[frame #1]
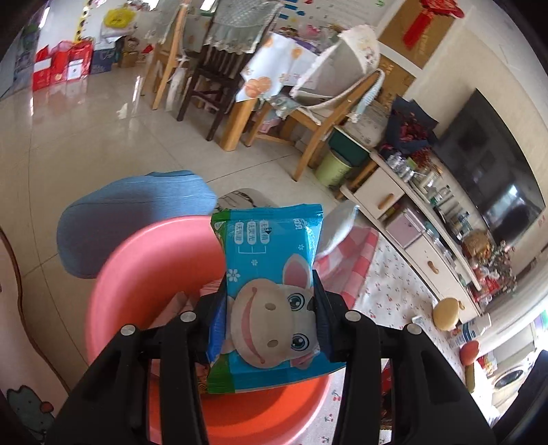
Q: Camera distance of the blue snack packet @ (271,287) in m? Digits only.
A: 0.099
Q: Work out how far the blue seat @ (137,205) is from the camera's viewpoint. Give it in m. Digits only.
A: 0.224
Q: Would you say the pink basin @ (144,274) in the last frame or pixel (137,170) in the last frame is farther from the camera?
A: pixel (137,170) in the last frame
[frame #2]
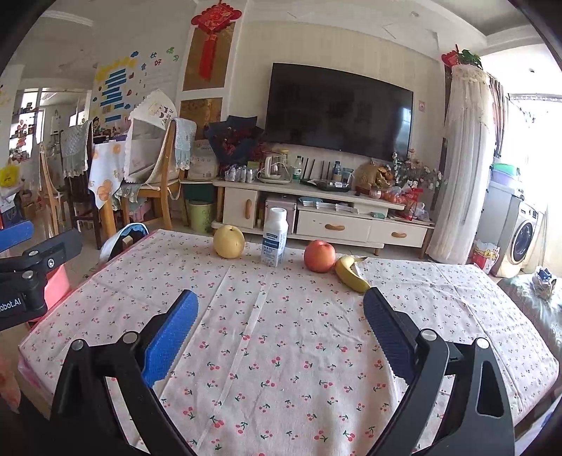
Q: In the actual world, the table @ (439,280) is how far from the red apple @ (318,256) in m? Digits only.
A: 0.376
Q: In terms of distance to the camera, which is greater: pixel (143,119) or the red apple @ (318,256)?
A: pixel (143,119)
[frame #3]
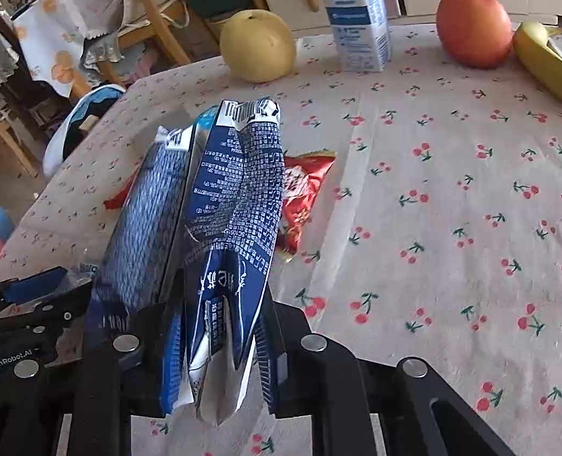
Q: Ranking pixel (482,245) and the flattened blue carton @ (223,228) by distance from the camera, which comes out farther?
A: pixel (482,245)
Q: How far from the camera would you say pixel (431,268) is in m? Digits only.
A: 0.162
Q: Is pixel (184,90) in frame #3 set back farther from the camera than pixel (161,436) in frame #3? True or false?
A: True
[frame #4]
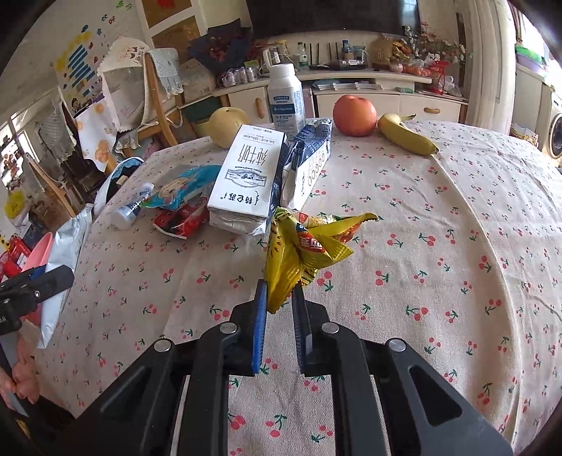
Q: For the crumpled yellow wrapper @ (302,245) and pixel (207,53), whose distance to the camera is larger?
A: pixel (207,53)
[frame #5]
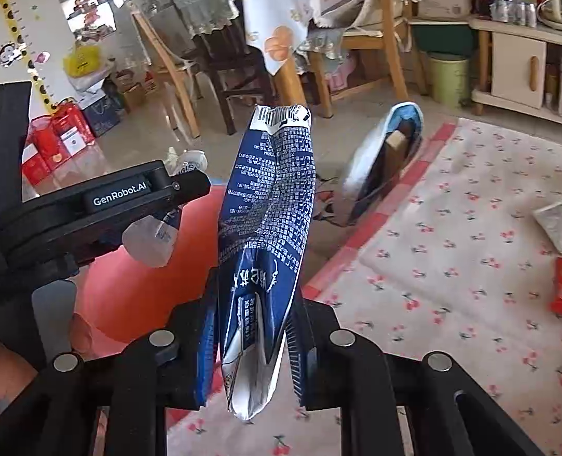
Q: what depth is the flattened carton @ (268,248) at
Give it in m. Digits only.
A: 0.100
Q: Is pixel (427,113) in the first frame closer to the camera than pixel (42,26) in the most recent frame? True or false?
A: True
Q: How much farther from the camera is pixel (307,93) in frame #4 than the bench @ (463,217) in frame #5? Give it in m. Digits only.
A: 0.816
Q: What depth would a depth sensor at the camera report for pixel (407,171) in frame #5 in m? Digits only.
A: 0.375
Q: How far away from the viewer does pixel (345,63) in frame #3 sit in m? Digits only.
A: 0.292
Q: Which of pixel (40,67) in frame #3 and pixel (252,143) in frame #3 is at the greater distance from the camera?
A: pixel (40,67) in frame #3
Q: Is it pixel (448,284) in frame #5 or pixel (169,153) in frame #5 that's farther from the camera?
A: pixel (169,153) in frame #5
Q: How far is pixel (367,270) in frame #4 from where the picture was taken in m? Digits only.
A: 0.165
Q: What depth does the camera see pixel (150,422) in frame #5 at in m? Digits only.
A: 0.050
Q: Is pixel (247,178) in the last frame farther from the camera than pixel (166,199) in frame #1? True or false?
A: False
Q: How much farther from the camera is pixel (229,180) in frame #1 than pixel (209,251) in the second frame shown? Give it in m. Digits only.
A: 0.538
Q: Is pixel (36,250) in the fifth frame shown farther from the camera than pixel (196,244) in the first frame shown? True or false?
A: False
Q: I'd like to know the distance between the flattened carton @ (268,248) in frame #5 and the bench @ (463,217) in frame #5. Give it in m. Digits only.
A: 0.274
